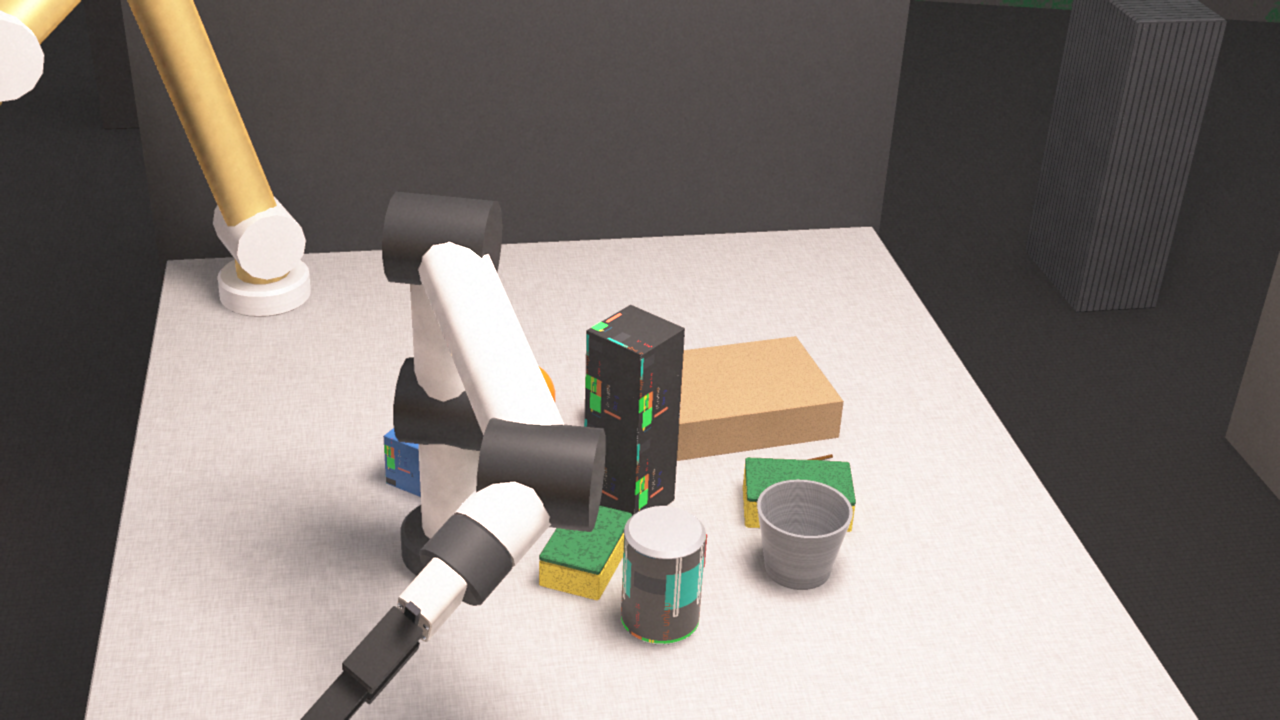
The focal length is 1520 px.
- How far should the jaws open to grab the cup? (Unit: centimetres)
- 8 cm
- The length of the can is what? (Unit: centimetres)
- Roughly 13 cm.
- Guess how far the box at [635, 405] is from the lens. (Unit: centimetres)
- That's 147 cm.
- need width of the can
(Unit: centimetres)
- I'd estimate 7 cm.
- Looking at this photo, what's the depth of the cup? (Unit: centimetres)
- I'd estimate 151 cm.
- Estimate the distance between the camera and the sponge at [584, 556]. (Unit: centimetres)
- The sponge at [584, 556] sits about 145 cm away.
